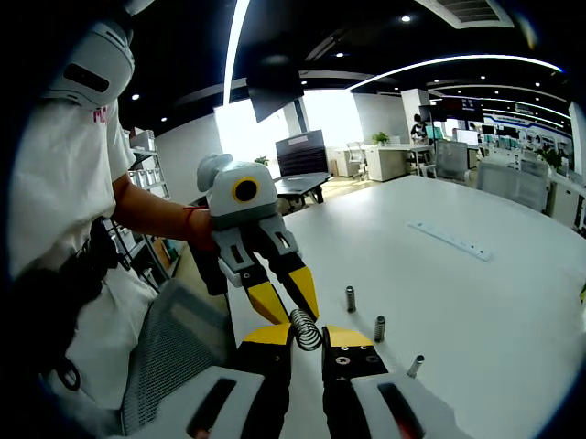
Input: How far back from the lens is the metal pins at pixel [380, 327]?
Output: About 240 mm
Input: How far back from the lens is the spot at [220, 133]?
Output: About 3567 mm
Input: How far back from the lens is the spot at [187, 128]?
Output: About 3191 mm
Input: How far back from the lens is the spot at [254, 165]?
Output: About 179 mm
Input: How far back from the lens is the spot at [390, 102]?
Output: About 4477 mm
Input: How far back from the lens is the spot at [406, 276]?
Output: About 369 mm
